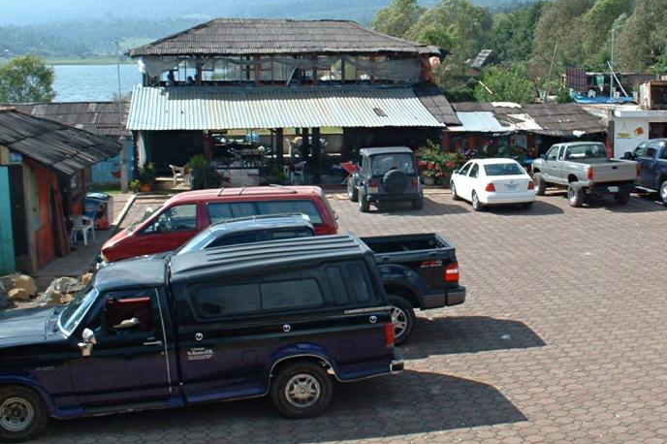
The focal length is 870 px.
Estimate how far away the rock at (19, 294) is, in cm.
1443.8
